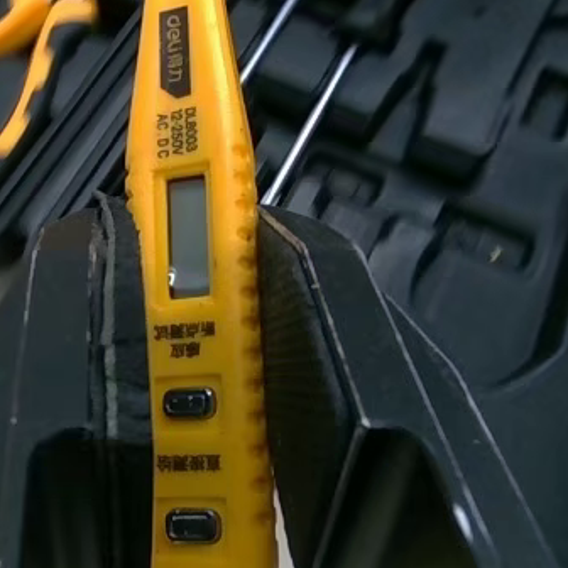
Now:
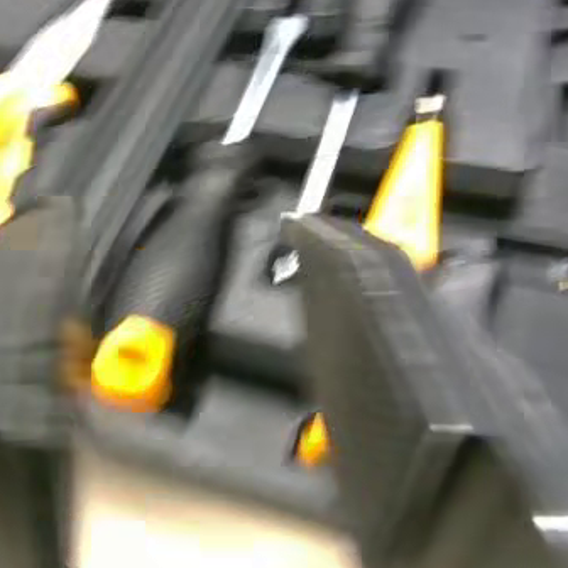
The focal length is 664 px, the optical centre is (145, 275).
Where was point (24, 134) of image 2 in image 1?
[45, 45]
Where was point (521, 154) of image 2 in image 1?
[484, 137]
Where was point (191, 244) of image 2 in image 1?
hidden
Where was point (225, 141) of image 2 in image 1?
hidden
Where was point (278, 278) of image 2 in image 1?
hidden
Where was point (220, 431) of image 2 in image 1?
hidden
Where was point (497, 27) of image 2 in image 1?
[499, 4]
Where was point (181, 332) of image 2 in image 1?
hidden
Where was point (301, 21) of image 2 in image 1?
out of view
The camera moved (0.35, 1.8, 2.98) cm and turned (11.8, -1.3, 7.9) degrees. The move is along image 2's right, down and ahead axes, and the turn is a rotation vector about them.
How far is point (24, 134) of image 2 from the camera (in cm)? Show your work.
In image 1: (45, 45)
Lens distortion: small
With the camera's turn undone = (45, 45) rotated by (-11.8, 1.3, -7.9) degrees = (45, 204)
Parallax in y = 204 - 134 = 70 px
Pixels from centre = 204 - 275 = -71 px
Depth = (focal length × move down - pixels from centre × move ahead) / parallax = (664 × 1.8 - (-71) × 2.98) / 70 = (1195.2 - (-211.58)) / 70 = 1406.78 / 70 = 20.1 cm
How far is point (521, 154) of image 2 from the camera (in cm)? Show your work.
In image 1: (484, 137)
Lens distortion: too large to triangulate
Depth by eye ≈ 18.2 cm
